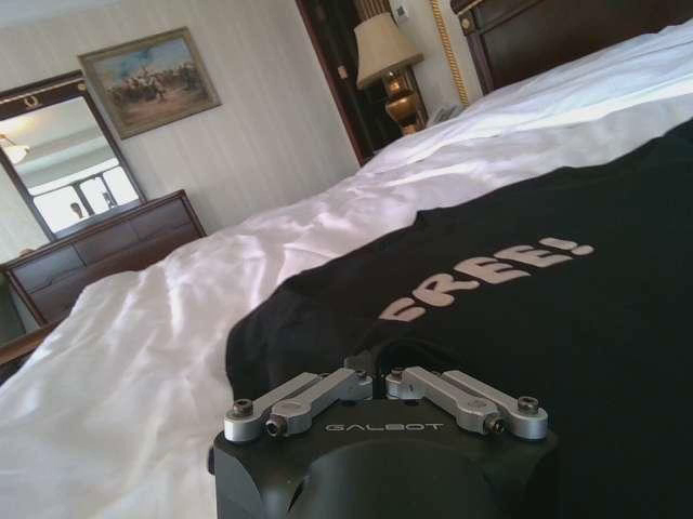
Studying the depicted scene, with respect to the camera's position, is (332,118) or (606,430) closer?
(606,430)

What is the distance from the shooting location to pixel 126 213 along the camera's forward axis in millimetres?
2687

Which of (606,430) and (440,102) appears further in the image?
(440,102)

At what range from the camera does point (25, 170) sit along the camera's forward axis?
2782 mm

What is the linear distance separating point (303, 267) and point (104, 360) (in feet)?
0.875

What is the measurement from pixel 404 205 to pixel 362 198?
0.253 metres

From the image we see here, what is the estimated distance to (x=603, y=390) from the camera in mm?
181

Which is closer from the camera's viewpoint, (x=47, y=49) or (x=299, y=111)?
(x=47, y=49)

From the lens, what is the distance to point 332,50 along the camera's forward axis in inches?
138.57

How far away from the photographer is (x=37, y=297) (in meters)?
2.503

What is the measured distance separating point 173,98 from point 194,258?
2.586 metres

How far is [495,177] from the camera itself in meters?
0.657

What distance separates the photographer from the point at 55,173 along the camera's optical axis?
2859 millimetres

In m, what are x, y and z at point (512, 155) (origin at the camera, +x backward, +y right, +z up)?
(-0.726, 0.282, 0.190)

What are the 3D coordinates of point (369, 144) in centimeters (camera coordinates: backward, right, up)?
(-374.1, 19.5, 106.9)

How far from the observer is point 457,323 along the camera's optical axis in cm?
26.2

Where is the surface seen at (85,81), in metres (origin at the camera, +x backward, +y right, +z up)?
(-2.893, -1.793, 1.264)

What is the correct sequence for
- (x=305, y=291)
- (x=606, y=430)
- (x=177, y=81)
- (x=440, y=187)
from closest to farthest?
(x=606, y=430), (x=305, y=291), (x=440, y=187), (x=177, y=81)

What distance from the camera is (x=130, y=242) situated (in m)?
2.696

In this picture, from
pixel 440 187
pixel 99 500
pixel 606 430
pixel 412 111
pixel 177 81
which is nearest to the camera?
pixel 606 430

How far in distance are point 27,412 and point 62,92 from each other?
3.185m

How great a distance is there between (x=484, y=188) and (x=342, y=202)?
45.2 cm

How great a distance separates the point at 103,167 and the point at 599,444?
3.436 m
